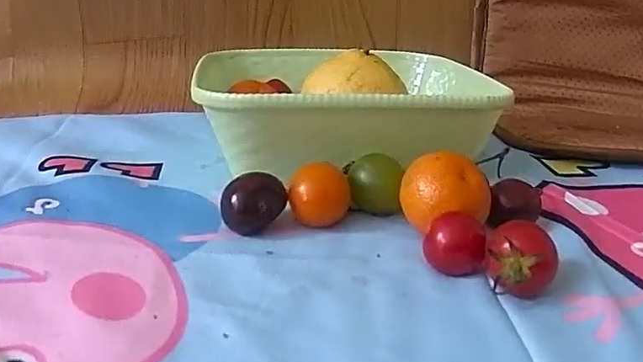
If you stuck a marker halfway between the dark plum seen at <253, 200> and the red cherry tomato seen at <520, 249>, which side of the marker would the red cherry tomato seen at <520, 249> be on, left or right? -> right
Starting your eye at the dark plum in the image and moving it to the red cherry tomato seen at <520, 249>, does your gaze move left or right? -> right
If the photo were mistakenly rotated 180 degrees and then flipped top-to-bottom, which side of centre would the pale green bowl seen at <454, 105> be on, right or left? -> left
